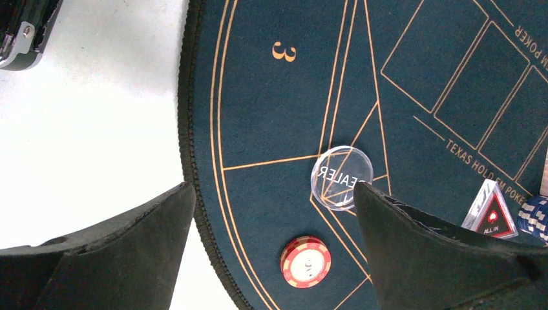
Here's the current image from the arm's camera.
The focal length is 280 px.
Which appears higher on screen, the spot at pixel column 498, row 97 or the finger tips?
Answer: The spot at pixel column 498, row 97.
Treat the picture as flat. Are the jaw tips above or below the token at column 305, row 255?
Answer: Above.
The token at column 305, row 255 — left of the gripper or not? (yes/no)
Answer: No.
